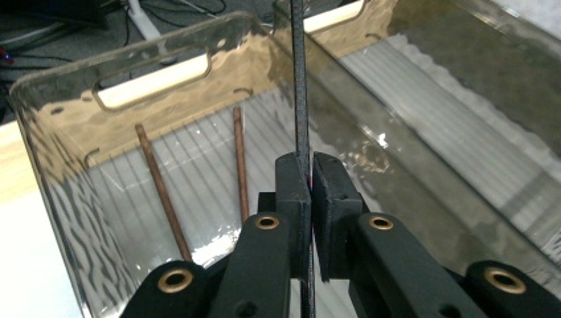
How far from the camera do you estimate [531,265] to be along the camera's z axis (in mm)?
131

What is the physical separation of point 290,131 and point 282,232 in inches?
7.10

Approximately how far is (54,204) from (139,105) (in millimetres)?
109

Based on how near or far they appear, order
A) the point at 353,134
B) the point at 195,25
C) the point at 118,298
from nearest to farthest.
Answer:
the point at 118,298 → the point at 353,134 → the point at 195,25

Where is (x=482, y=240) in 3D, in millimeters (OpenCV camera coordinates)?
(96, 39, 135)

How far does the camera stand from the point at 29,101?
0.165m

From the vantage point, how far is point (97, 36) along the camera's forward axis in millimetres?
1333

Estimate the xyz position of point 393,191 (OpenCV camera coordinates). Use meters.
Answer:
(0.067, 0.019, 0.169)

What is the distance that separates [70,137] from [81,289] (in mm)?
134

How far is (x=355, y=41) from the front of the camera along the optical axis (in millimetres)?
314

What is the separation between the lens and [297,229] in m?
0.078

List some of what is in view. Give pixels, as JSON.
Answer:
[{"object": "black chopstick", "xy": [299, 80]}]

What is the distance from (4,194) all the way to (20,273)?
2.96 inches

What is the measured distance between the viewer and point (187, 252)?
0.616 feet

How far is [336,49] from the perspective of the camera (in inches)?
11.99

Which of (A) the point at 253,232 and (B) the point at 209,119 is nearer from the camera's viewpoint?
(A) the point at 253,232

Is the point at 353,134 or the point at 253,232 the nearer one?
the point at 253,232

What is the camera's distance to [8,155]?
236 millimetres
